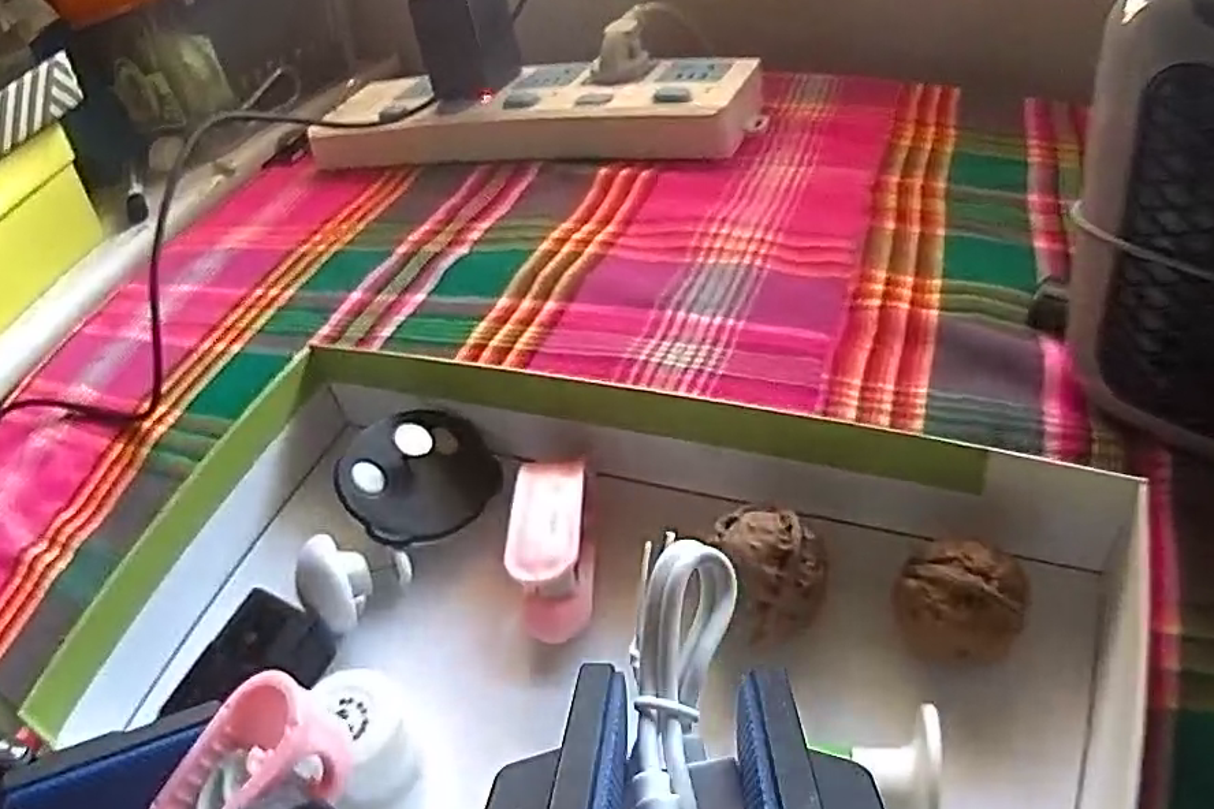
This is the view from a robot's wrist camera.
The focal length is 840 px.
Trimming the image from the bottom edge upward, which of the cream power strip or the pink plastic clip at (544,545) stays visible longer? the cream power strip
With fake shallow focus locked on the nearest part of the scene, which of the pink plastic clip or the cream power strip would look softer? the cream power strip
